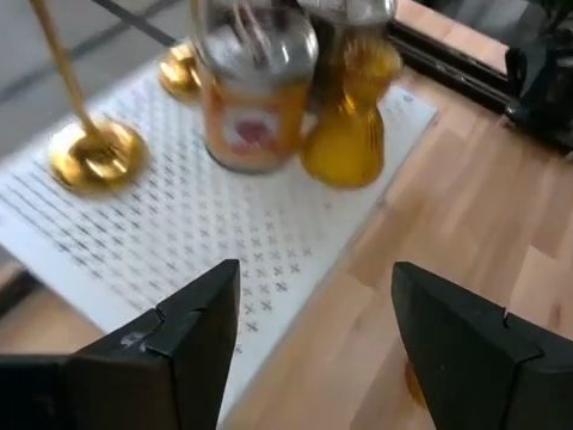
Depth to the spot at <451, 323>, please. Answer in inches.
~2.9 inches
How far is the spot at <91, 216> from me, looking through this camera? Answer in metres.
~0.263 metres
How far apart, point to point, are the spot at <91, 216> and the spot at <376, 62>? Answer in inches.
~8.5 inches
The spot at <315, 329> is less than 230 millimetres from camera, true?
No
